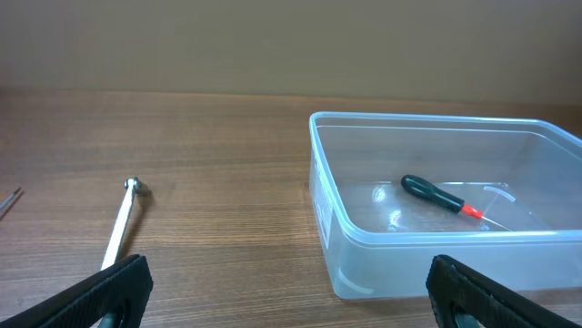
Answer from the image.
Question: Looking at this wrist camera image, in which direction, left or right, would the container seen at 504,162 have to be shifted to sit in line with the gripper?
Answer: left

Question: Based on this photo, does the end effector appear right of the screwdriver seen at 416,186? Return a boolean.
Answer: false

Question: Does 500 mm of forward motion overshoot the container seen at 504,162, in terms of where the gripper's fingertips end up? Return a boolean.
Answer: true

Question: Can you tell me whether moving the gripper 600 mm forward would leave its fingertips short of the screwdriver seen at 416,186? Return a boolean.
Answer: false

